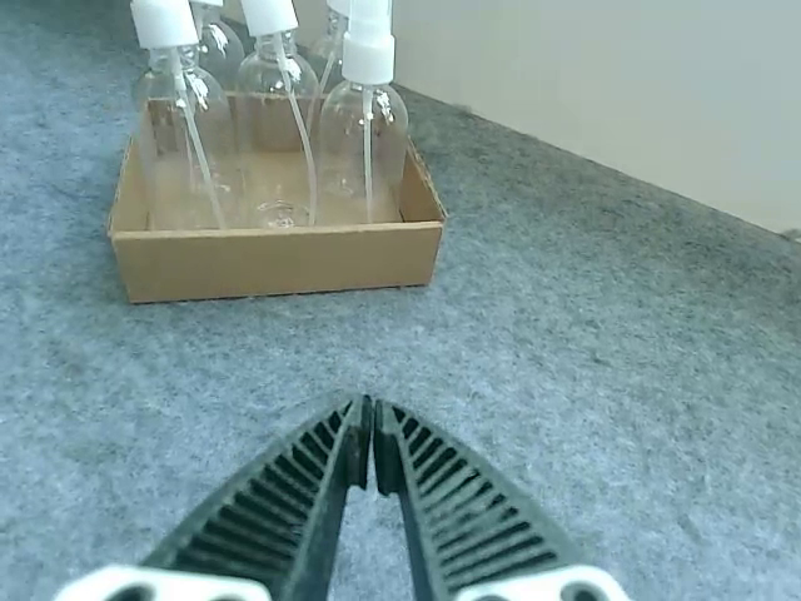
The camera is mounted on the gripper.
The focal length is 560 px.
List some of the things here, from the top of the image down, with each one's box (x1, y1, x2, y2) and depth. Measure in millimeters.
1. clear plastic spray bottle: [318, 0, 408, 224]; 254 mm
2. clear plastic spray bottle: [131, 0, 242, 229]; 264 mm
3. clear plastic spray bottle: [190, 0, 244, 91]; 297 mm
4. brown cardboard box: [108, 143, 444, 303]; 259 mm

